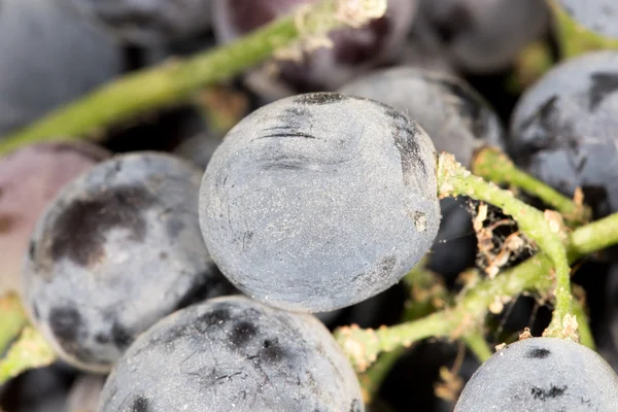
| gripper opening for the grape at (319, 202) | 14 mm |
